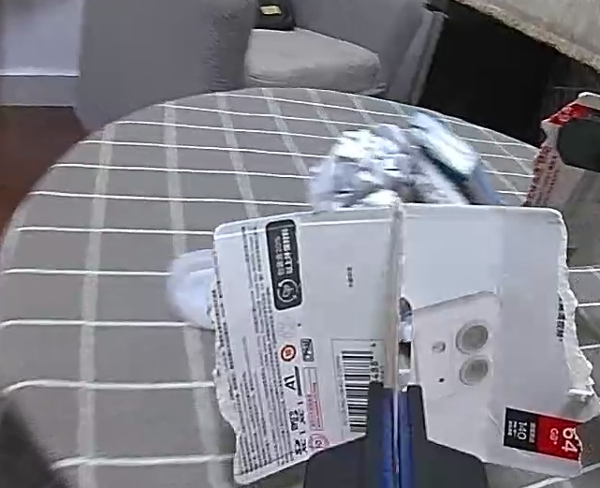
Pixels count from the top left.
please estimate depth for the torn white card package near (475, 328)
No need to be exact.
Approximately 15 cm
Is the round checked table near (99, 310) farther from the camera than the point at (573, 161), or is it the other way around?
The round checked table near (99, 310)
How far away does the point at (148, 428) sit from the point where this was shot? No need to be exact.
Approximately 18 cm
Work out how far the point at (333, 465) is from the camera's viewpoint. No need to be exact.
Approximately 9 cm
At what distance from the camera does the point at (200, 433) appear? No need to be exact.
Approximately 18 cm
